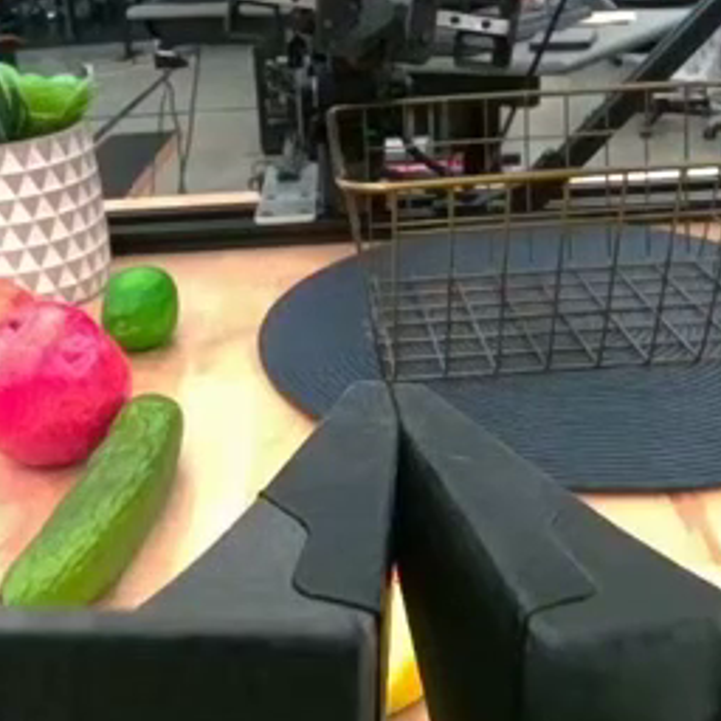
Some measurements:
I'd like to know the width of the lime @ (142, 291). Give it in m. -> I'd put it at 0.045m.
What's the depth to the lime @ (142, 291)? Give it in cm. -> 56.8cm or so.
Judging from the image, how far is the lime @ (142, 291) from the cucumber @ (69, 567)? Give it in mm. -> approx 253mm
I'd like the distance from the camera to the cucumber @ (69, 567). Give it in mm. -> 335mm or so.
